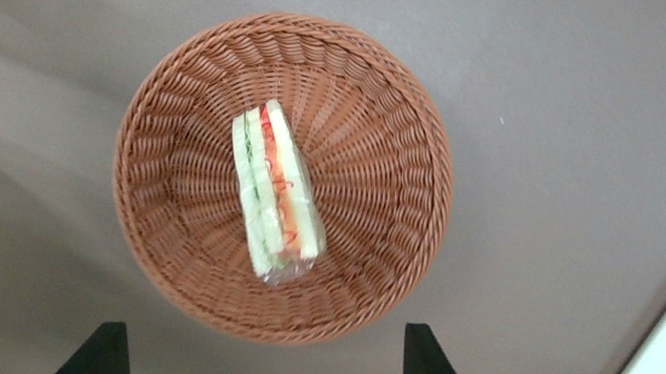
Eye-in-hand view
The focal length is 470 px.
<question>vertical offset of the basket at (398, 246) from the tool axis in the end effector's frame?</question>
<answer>down 2.1 in</answer>
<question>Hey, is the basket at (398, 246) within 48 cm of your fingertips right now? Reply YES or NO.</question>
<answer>YES</answer>
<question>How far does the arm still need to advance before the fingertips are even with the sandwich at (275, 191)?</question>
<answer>8.1 in</answer>
